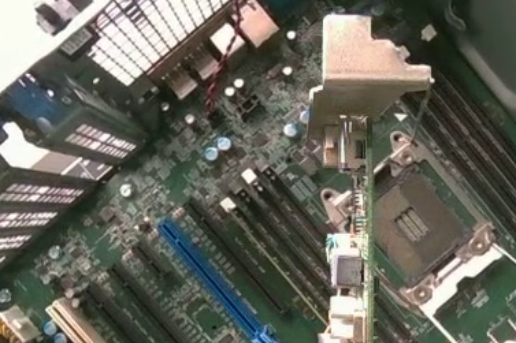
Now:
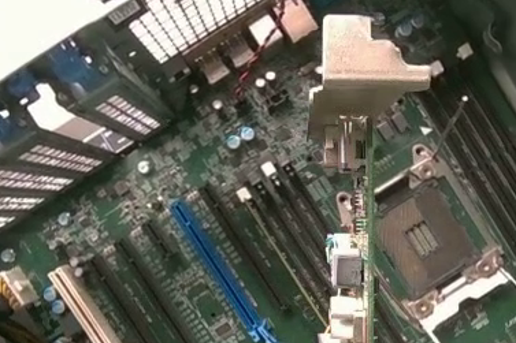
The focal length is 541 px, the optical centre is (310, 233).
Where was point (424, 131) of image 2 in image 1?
[400, 118]
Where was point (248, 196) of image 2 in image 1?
[232, 205]
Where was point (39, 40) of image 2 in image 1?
out of view
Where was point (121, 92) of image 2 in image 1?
[88, 120]
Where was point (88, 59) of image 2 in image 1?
[50, 92]
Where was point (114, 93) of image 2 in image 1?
[81, 123]
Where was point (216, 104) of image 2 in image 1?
[189, 118]
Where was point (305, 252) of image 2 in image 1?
[297, 253]
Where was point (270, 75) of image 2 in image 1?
[238, 83]
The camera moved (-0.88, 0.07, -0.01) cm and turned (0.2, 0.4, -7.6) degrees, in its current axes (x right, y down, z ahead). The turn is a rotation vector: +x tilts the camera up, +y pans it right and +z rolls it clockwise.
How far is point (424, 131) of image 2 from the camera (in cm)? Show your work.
Same point in image 1: (400, 118)
Lens distortion: small
Without the rotation = (400, 118) rotated by (-0.2, -0.4, 7.6) degrees = (410, 133)
Disparity in x = 410 - 424 = -14 px
Pixels from centre = 410 - 310 = 100 px
Depth = (focal length × move right - pixels from centre × move ahead) / disparity = (541 × (-0.88) - 100 × (-0.01)) / (-14) = (-476.08 - (-1)) / (-14) = -475.08 / (-14) = 33.9 cm
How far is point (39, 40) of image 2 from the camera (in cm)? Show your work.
Same point in image 1: out of view, so can't triangulate
Depth by eye ≈ 18.0 cm
